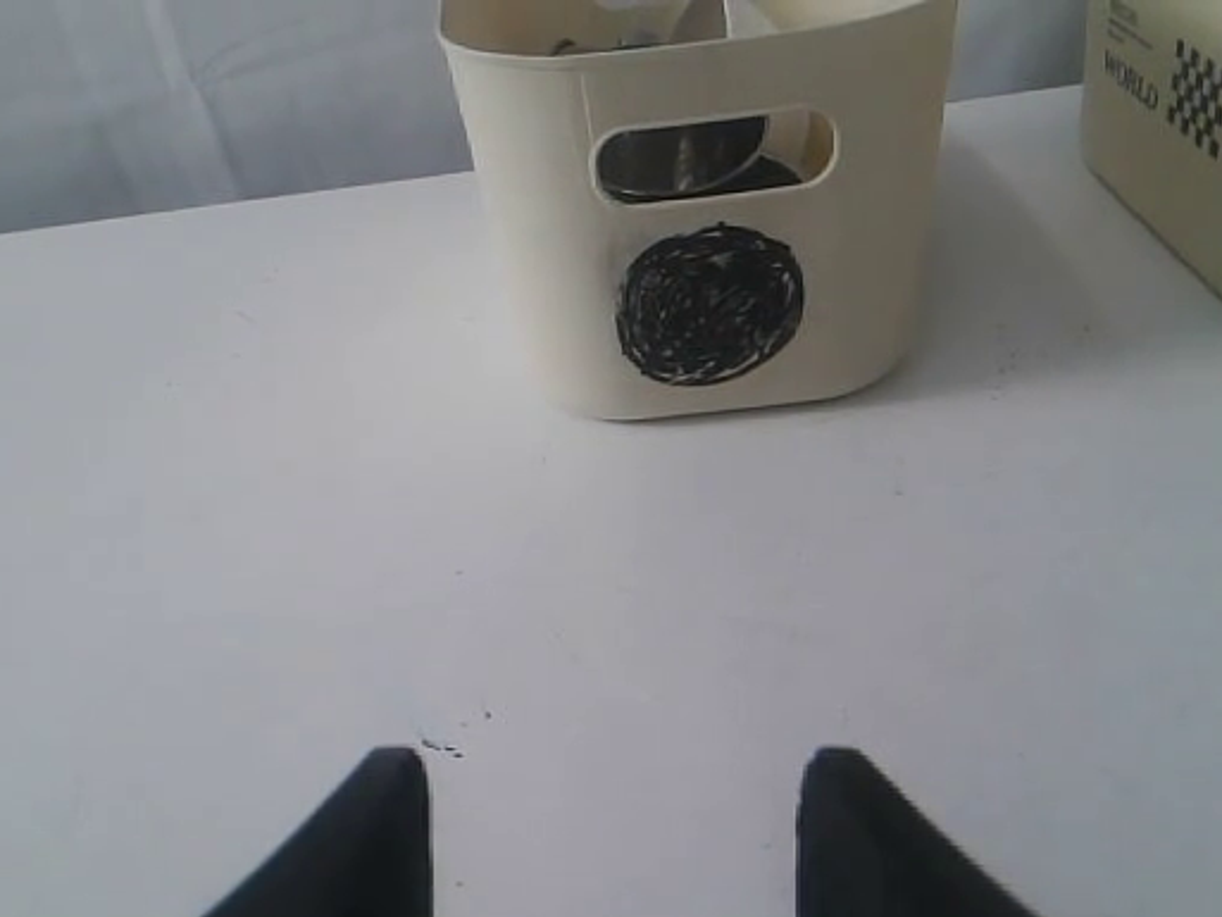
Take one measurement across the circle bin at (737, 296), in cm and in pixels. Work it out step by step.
Real size: about 15.5 cm
Opposite edges: (487, 209), (930, 209)
Size in pixels = 930 - 487 = 443 px
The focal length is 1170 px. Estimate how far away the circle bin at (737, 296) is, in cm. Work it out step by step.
Depth = focal length * real size / size in pixels = 1170 * 15.5 / 443 = 40.9 cm
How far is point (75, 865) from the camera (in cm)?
31.2
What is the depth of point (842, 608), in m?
0.358
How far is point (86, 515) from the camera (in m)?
0.445
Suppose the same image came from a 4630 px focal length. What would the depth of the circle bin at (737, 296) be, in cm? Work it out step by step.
Depth = focal length * real size / size in pixels = 4630 * 15.5 / 443 = 162.0 cm
